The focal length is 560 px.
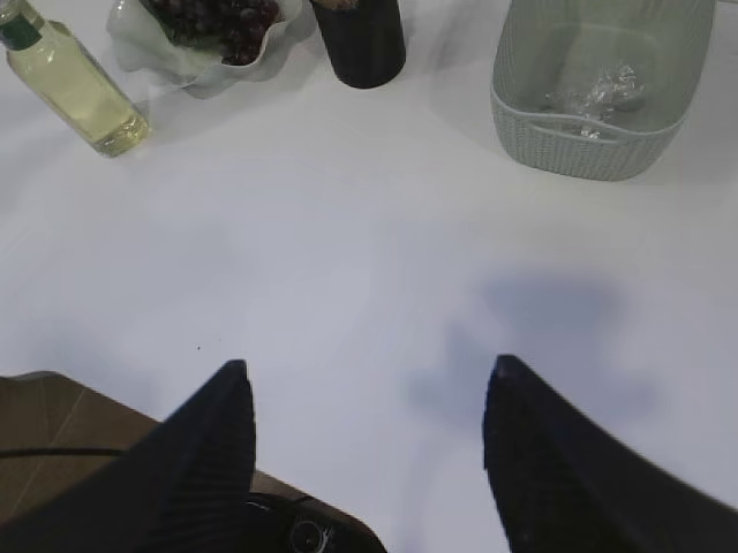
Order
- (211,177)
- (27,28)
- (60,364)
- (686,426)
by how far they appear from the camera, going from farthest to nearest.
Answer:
1. (211,177)
2. (60,364)
3. (27,28)
4. (686,426)

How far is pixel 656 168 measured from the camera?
496 millimetres

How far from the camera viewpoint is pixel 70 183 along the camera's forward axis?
60.3 centimetres

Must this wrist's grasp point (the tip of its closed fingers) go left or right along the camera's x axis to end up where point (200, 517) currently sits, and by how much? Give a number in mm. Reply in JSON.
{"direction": "left", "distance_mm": 25}

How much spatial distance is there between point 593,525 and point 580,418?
2.4 cm

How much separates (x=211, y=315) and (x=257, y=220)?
3.93 inches

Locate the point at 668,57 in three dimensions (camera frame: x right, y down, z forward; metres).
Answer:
(0.276, -0.184, 0.531)

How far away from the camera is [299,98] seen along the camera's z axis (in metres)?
0.597

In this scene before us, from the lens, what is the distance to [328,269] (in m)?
0.511

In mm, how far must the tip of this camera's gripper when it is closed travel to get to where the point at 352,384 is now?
353

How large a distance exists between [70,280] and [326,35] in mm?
342

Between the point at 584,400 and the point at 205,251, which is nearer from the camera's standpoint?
the point at 584,400

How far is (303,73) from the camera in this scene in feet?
1.998

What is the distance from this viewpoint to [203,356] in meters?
0.496

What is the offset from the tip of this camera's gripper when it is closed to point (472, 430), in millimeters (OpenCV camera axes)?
(78, 109, 313)

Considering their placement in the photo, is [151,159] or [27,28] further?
[151,159]

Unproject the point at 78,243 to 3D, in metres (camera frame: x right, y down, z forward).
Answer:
(-0.292, -0.011, 0.570)

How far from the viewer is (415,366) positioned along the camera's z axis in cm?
46.1

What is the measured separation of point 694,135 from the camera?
502 mm

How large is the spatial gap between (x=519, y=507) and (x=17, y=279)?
59.9cm

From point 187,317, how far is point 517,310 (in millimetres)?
291

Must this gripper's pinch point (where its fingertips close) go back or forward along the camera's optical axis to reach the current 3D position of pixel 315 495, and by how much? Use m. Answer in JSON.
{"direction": "forward", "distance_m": 0.312}

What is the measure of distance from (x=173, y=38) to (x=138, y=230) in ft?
0.756

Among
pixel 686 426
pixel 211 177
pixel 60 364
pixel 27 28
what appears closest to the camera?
pixel 686 426

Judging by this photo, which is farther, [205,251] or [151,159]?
[151,159]

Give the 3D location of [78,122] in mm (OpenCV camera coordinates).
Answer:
(-285, -129, 556)

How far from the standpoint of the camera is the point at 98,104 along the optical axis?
1.809 feet
